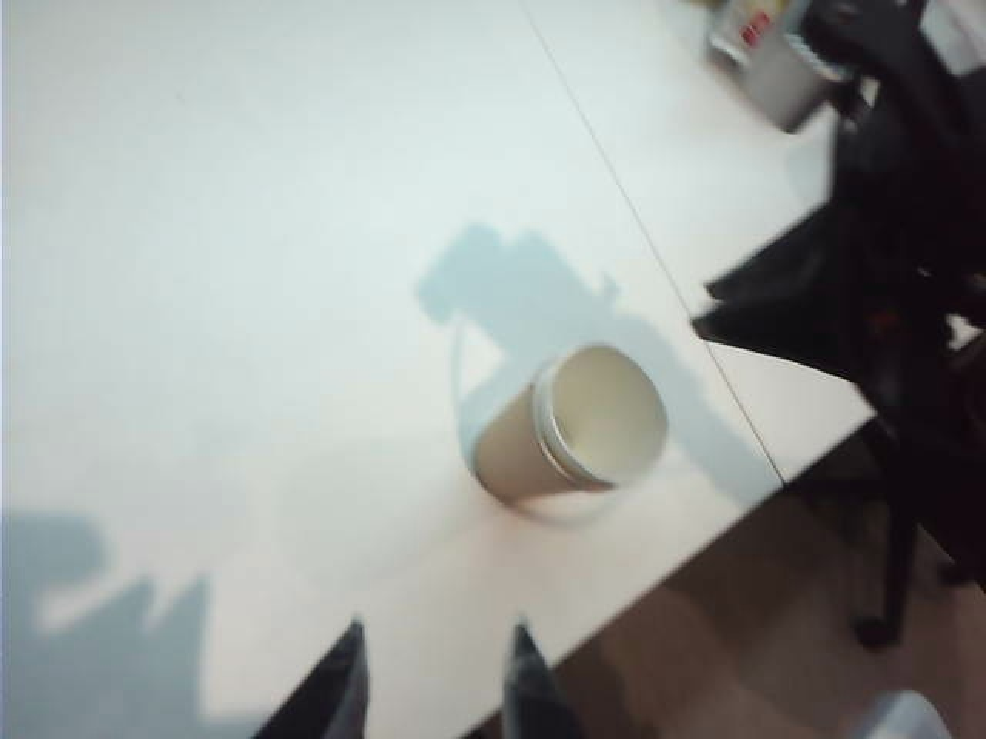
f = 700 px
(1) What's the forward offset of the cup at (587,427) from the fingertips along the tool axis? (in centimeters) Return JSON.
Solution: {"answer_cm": 27.8}
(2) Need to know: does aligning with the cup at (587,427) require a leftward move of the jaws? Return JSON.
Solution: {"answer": false}
